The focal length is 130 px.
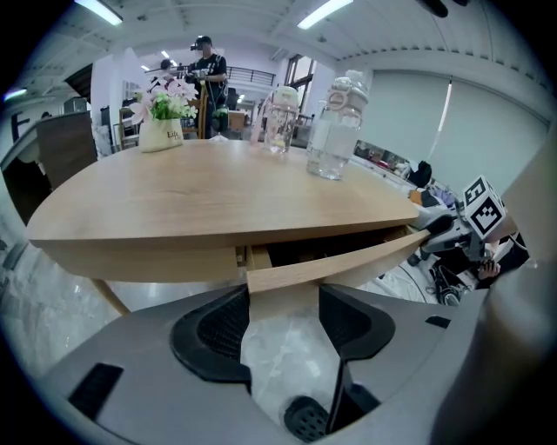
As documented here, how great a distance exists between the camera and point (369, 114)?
2.07 m

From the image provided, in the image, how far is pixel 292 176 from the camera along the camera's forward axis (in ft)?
0.65

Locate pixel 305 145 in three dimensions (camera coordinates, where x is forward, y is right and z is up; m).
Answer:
(3.180, 0.612, 2.007)

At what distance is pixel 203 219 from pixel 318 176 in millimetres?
206

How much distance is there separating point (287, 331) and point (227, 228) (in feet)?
1.56

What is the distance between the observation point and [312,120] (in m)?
3.29

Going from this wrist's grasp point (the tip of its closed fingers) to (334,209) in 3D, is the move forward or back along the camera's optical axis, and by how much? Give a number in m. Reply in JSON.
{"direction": "forward", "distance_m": 0.029}

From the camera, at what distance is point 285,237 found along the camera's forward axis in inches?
4.15

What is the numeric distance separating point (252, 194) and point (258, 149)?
0.28 meters

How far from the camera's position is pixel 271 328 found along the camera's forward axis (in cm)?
37.4

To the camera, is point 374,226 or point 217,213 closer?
point 217,213

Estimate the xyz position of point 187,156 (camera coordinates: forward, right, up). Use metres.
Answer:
(0.210, -0.185, 0.126)

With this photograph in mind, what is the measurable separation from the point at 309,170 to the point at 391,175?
261.8cm

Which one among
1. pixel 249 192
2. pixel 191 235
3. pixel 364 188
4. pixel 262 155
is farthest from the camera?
pixel 262 155

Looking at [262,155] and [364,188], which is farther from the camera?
[262,155]

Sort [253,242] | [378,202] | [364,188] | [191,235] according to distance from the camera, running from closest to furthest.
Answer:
1. [191,235]
2. [253,242]
3. [378,202]
4. [364,188]

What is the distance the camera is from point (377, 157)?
2.26 metres

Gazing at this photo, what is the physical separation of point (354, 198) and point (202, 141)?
0.47 m

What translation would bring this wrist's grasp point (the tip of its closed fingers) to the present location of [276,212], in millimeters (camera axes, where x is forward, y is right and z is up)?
(4, -13, 61)

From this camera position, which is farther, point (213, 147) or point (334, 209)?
point (213, 147)

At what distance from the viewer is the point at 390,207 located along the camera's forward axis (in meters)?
0.19

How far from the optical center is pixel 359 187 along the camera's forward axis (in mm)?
239

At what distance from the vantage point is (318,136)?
19.8 centimetres

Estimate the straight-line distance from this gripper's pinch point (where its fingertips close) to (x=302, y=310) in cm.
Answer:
44.6

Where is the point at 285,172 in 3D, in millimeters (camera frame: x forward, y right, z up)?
(210, 7, 81)

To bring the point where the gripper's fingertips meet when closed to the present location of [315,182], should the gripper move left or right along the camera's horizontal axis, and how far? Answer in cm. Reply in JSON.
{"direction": "right", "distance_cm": 4.5}

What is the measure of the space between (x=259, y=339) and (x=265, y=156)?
54.1 cm
